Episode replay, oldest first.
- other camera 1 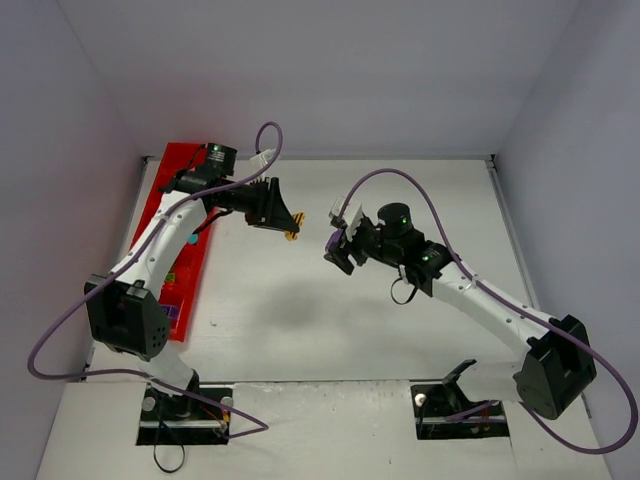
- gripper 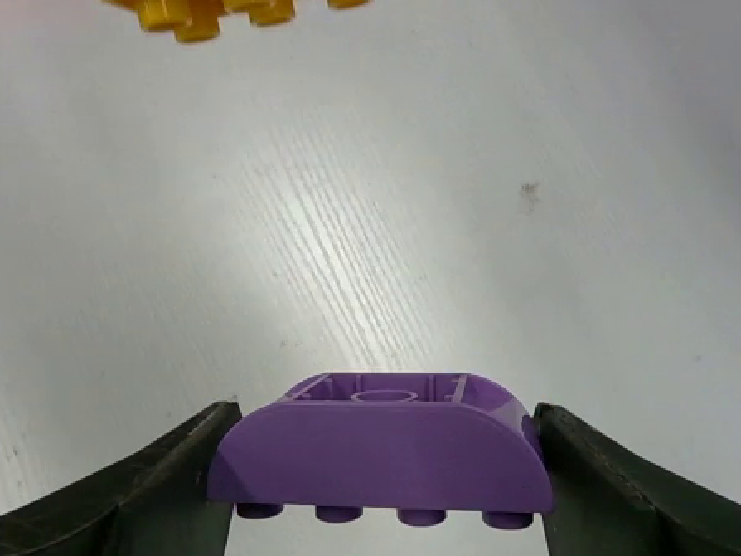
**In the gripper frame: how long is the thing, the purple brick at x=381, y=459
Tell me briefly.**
End to end, the purple brick at x=381, y=459 spans about 5.7 cm.

